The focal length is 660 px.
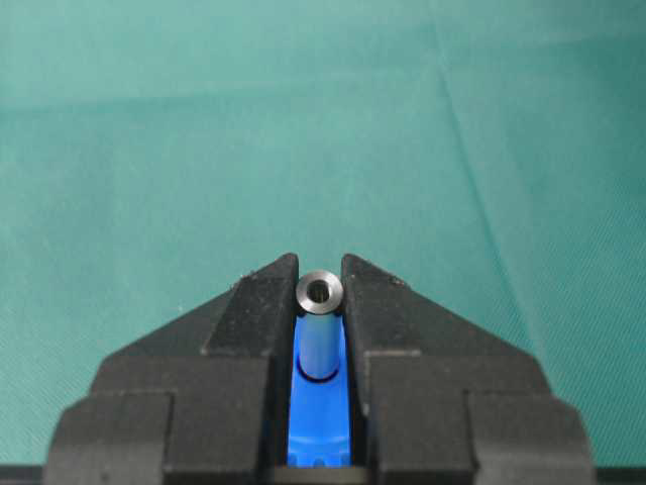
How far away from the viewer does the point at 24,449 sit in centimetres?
23.4

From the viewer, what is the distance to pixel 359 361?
0.354 ft

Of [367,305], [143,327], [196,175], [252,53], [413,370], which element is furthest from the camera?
[252,53]

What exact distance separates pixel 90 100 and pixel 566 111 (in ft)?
0.743

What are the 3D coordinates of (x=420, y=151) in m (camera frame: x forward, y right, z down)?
(0.298, 0.046, -0.046)

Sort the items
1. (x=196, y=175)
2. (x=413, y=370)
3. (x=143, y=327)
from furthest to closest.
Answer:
(x=196, y=175)
(x=143, y=327)
(x=413, y=370)

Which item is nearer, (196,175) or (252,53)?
(196,175)

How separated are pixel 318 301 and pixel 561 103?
0.719 ft

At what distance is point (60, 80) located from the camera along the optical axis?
321 millimetres

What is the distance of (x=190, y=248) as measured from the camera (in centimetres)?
27.5

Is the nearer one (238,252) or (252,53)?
(238,252)

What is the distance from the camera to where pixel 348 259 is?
14.8 centimetres

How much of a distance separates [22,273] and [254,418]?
0.218 meters

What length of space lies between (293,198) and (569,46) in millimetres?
164

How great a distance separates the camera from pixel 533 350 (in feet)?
0.825

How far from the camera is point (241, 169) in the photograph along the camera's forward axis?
0.294 metres

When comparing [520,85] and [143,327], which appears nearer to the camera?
[143,327]

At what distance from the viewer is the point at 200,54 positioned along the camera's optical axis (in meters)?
0.329

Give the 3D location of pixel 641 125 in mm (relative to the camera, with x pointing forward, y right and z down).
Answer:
(304, 150, -59)

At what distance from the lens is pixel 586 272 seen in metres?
0.267

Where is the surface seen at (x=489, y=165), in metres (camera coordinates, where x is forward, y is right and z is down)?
(0.294, 0.076, -0.039)

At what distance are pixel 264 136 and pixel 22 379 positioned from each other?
14.5cm

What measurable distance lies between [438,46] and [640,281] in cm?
14.9
